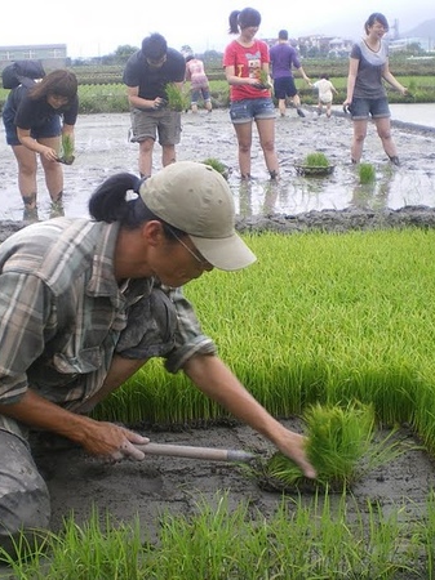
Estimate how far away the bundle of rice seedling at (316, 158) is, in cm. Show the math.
Edge pixels: (302, 161), (330, 161)
Real size ≈ 30.3 cm
Size in the image = 330 − 302 = 28 px
Focal length ≈ 860 px
Depth = focal length × real size ÷ size in the image = 860 × 30.3 ÷ 28 = 930.6 cm
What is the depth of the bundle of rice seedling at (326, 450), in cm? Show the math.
Edge pixels: (265, 462), (369, 461)
Real size ≈ 32.1 cm
Size in the image = √((369 − 265)² + (462 − 461)²) = 104 px
Depth = focal length × real size ÷ size in the image = 860 × 32.1 ÷ 104 = 265.4 cm
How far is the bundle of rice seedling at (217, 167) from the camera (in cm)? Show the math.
Edge pixels: (203, 160), (228, 177)
Real size ≈ 29.5 cm
Size in the image = √((228 − 203)² + (177 − 160)²) = 30 px
Depth = focal length × real size ÷ size in the image = 860 × 29.5 ÷ 30 = 845.7 cm
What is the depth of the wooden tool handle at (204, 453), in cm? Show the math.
Edge pixels: (136, 448), (255, 457)
Real size ≈ 37.6 cm
Size in the image = √((255 − 136)² + (457 − 448)²) = 119 px
Depth = focal length × real size ÷ size in the image = 860 × 37.6 ÷ 119 = 271.7 cm
